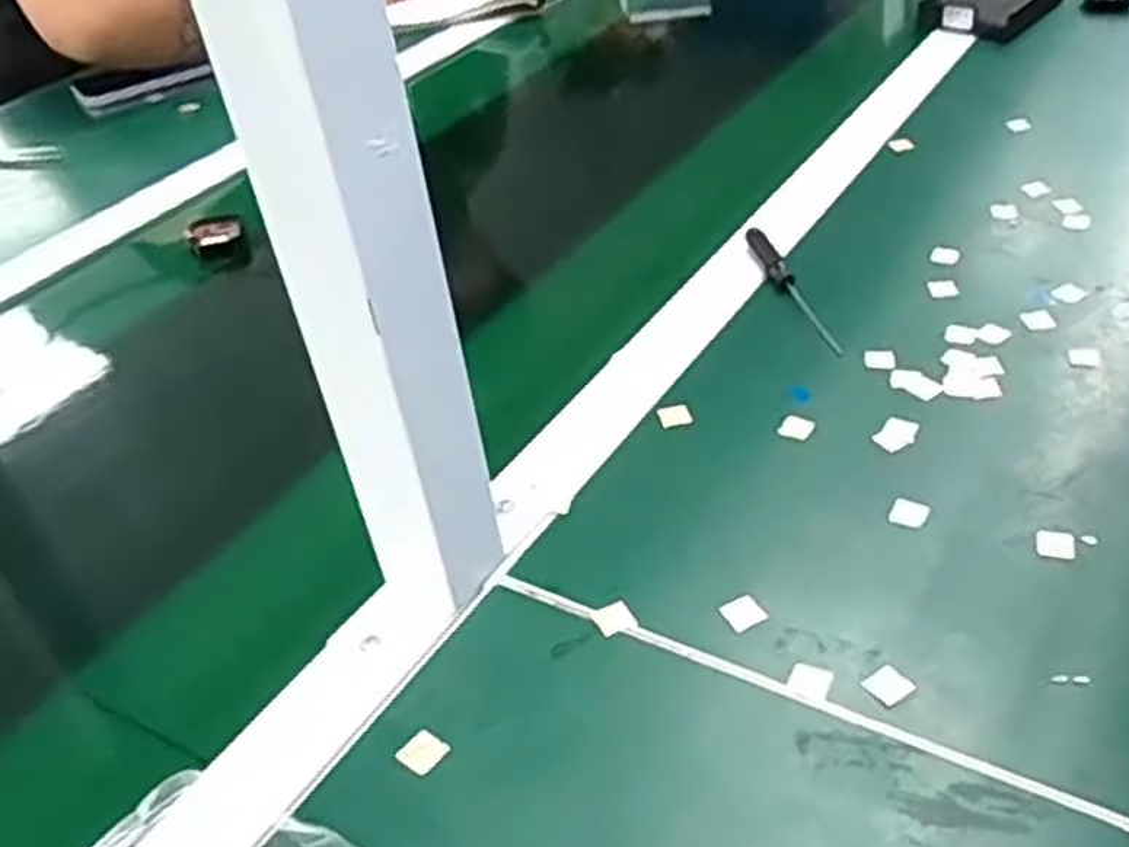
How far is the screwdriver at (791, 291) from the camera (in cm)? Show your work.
Edges: (755, 228), (837, 357)
Physical span across the line of sight ≈ 9.3 cm
Span in the image = √((837 − 755)² + (357 − 228)²) = 153 px
Focal length ≈ 1040 px
Depth = focal length × physical span / span in the image = 1040 × 9.3 / 153 = 63.2 cm
